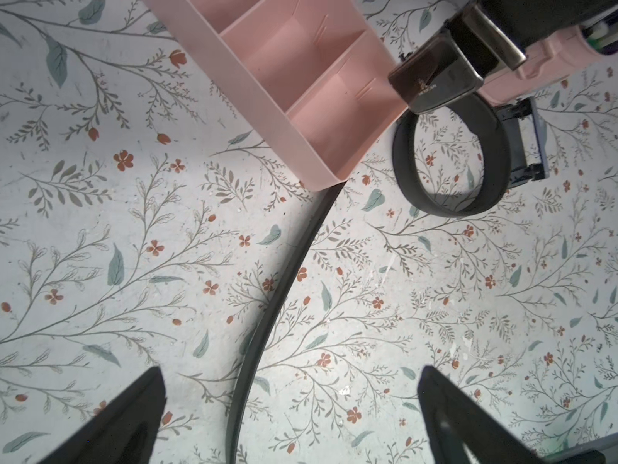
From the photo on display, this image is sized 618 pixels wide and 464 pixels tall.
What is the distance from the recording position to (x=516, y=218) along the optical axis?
1.307 ft

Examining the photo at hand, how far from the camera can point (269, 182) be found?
272mm

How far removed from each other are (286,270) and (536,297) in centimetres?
38.7

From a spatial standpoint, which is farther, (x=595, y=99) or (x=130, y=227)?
(x=595, y=99)

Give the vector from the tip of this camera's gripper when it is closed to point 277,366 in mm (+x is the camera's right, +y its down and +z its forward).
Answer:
(-27, 82, 179)

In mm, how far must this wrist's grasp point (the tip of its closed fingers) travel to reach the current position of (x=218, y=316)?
181

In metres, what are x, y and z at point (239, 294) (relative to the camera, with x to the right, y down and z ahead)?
(-0.072, 0.059, 0.260)

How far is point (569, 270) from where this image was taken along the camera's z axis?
0.436m

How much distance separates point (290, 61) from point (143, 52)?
0.142 metres

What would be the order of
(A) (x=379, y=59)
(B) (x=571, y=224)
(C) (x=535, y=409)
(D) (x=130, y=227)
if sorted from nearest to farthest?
(D) (x=130, y=227)
(A) (x=379, y=59)
(C) (x=535, y=409)
(B) (x=571, y=224)

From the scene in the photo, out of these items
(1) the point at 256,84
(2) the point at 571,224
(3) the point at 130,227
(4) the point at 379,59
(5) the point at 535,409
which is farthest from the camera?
(2) the point at 571,224

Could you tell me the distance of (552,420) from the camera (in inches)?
16.53

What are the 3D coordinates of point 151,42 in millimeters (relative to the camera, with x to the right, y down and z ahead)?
(-148, -166, 233)

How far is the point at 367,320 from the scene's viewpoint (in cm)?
31.2

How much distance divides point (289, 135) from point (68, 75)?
19.8 cm

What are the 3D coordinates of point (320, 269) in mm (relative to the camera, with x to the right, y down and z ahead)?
(12, 39, 292)

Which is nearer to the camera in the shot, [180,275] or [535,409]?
[180,275]

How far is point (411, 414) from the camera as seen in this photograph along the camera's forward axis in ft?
1.090

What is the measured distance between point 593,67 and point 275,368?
65.3 cm

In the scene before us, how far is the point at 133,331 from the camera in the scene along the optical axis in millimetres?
227

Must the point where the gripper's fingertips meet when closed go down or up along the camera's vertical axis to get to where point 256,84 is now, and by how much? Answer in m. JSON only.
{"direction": "up", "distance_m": 0.158}

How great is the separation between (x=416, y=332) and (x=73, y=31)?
457 millimetres

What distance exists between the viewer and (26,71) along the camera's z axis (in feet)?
0.657

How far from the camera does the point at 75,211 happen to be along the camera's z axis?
212 millimetres

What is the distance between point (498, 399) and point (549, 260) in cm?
20.8

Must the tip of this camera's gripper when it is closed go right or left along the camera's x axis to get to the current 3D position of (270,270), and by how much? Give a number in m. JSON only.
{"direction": "left", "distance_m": 0.034}

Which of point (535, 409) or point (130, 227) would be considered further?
point (535, 409)
